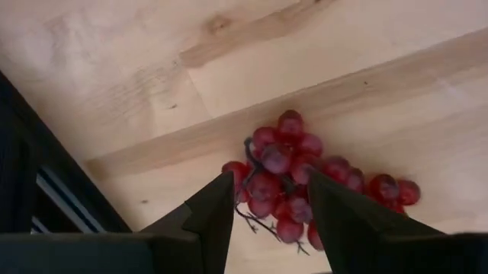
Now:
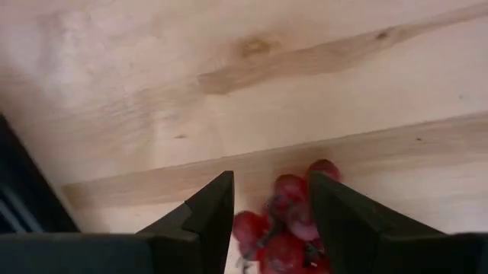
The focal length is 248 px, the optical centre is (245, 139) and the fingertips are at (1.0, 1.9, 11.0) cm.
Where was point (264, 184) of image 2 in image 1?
[245, 137]
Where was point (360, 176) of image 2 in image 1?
[320, 122]
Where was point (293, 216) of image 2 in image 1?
[265, 155]
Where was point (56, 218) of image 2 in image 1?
[85, 190]
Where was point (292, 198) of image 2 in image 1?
[266, 143]
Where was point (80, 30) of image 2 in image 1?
[80, 28]
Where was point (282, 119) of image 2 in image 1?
[251, 81]
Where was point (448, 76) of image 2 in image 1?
[380, 26]
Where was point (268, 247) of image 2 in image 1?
[249, 183]
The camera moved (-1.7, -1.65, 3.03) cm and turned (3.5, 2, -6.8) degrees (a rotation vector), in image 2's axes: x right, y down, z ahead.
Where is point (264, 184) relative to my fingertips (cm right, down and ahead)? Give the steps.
Same point in image 1: (245, 137)
Lens distortion: small
With the camera's turn undone = (245, 137) rotated by (-3.5, -2, 6.8) degrees = (236, 152)
Shift in y = 152 - 184 = -32 px
Pixels from centre = 152 - 139 = 13 px
Depth = (focal length · move down - pixels from centre · move ahead) / shift = (248 · (-1.65) - 13 · 3.03) / (-32) = (-409.2 - 39.39) / (-32) = -448.59 / (-32) = 14.0 cm
Right of the camera = (x - centre x) · depth / focal length = (264 - 245) · 14.0 / 248 = 1.1 cm
Down from the camera = (y - centre y) · depth / focal length = (184 - 139) · 14.0 / 248 = 2.5 cm
Offset = (right, down, depth) - fingertips = (1.1, 2.5, 14.0) - (1.0, 1.9, 11.0) = (0.1, 0.6, 3.0) cm
Is that point where the fingertips would close? no
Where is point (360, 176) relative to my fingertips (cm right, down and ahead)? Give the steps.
Same point in image 1: (320, 122)
Lens distortion: small
With the camera's turn undone = (320, 122) rotated by (-3.5, -2, 6.8) degrees = (311, 146)
Shift in x = 311 - 360 = -49 px
Pixels from centre = 311 - 245 = 66 px
Depth = (focal length · move right - pixels from centre · move ahead) / shift = (248 · (-1.7) - 66 · 3.03) / (-49) = (-421.6 - 199.98) / (-49) = -621.58 / (-49) = 12.7 cm
Right of the camera = (x - centre x) · depth / focal length = (360 - 245) · 12.7 / 248 = 5.9 cm
Down from the camera = (y - centre y) · depth / focal length = (176 - 139) · 12.7 / 248 = 1.9 cm
Offset = (right, down, depth) - fingertips = (5.9, 1.9, 12.7) - (1.0, 1.9, 11.0) = (4.9, 0.0, 1.7) cm
Is that point where the fingertips would close? no
